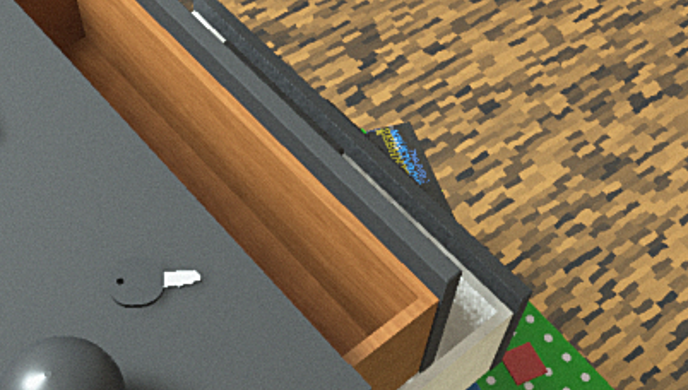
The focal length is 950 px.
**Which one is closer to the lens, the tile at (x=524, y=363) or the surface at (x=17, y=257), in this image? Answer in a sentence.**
Between the tile at (x=524, y=363) and the surface at (x=17, y=257), the one more in the foreground is the surface at (x=17, y=257).

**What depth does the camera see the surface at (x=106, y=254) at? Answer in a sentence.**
The camera's distance to the surface at (x=106, y=254) comes out to 0.490 metres.

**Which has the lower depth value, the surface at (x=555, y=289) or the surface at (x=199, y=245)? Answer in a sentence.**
Of the two, the surface at (x=555, y=289) and the surface at (x=199, y=245), the one nearest the camera is the surface at (x=199, y=245).

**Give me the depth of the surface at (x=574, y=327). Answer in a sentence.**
The estimated depth of the surface at (x=574, y=327) from the camera is 1.997 metres.

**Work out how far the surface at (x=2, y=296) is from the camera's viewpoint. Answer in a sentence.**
Looking through the camera, the surface at (x=2, y=296) is about 0.472 metres away.

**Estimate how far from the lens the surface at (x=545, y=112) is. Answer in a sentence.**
In camera coordinates, the surface at (x=545, y=112) has a depth of 2.333 metres.

